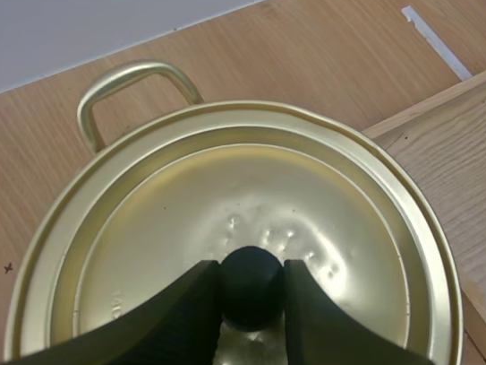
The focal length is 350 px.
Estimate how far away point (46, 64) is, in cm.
24.1
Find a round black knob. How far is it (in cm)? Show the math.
Location: (251, 283)
Endpoints: (248, 246), (256, 330)
Size in the image = √((256 − 248)² + (330 − 246)²) = 84 px
Real size ≈ 2.8 cm
Depth = focal length × real size ÷ size in the image = 350 × 2.8 ÷ 84 = 11.7 cm
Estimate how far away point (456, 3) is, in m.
0.31
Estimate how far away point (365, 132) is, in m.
0.22
